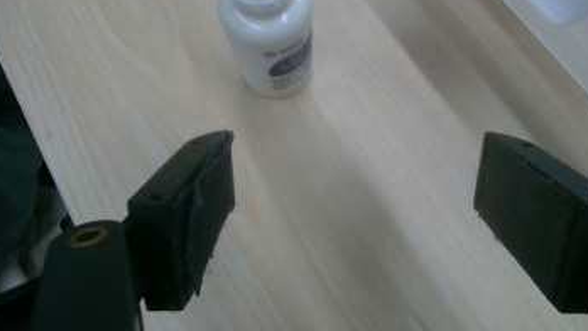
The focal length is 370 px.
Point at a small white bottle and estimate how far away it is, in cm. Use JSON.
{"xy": [264, 4], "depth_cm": 10.6}
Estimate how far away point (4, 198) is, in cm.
18.7
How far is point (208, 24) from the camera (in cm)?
16.9
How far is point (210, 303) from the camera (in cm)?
13.8
